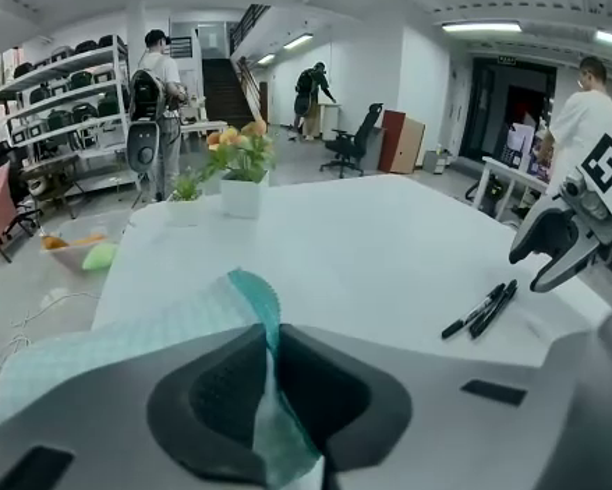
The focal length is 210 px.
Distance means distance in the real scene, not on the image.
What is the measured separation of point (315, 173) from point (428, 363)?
303.2 centimetres

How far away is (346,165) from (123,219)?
2976mm

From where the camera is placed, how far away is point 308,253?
0.896 ft

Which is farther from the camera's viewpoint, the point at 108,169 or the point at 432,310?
the point at 108,169

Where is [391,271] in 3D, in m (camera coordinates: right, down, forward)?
(0.105, 0.033, 0.258)

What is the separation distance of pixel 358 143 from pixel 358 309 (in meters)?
3.166

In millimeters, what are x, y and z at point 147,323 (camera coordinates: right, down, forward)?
(-143, 76, 156)

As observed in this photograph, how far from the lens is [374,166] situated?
3.363 metres

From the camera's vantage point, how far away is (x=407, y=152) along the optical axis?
10.409ft

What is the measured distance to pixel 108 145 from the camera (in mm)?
1715

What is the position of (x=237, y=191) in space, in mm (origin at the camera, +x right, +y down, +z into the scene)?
(-99, -78, 292)

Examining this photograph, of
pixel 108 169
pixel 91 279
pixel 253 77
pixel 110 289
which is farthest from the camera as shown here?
pixel 253 77

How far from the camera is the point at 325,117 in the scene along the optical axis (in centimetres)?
380.7

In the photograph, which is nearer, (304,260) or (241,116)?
(304,260)

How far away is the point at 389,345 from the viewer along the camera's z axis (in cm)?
17.7

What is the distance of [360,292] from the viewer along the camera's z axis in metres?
0.226

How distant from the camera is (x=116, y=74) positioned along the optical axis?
130.1cm

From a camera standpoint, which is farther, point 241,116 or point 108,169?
point 241,116

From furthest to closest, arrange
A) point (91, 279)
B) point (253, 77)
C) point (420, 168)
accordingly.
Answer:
point (253, 77) > point (420, 168) > point (91, 279)

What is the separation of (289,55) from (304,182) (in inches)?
169.07

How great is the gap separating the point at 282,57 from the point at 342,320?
6565mm

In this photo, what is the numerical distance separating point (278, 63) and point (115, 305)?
22.191 ft

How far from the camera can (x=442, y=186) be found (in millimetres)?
3114
